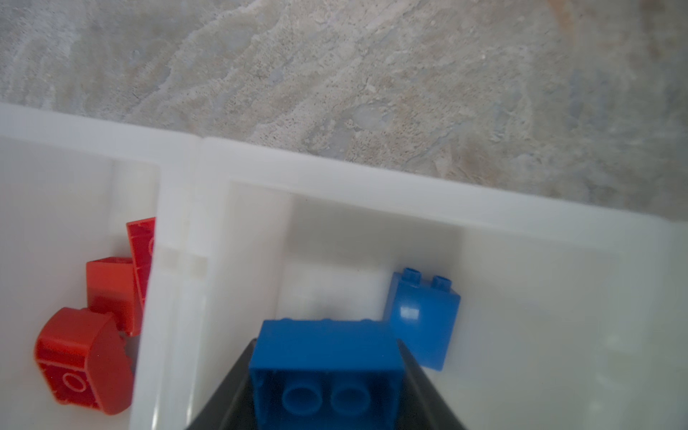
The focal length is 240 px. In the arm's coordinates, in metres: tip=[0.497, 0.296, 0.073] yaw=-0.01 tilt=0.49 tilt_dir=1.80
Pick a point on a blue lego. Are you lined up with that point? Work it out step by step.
Blue lego: at (421, 308)
Going straight down, the gripper lands at: (334, 305)
Gap right in the picture ≈ 0.047 m
Gap up in the picture ≈ 0.006 m
Picture right, in the arm's axes = (cos(yaw), sin(yaw)) = (cos(-0.01), sin(-0.01)) = (1.000, -0.010)
Picture up, in the arm's axes = (-sin(yaw), cos(yaw)) = (0.010, 1.000)
Move = gap right × picture right + gap up × picture up = 0.047 × (1.000, -0.010) + 0.006 × (0.010, 1.000) = (0.047, 0.006) m
Goal = tip + move = (0.497, 0.296) + (0.047, 0.006) = (0.544, 0.302) m
Length of the move = √(0.047² + 0.006²) = 0.047 m
Lined up (within 0.02 m)? 0.047 ≥ 0.02, so no
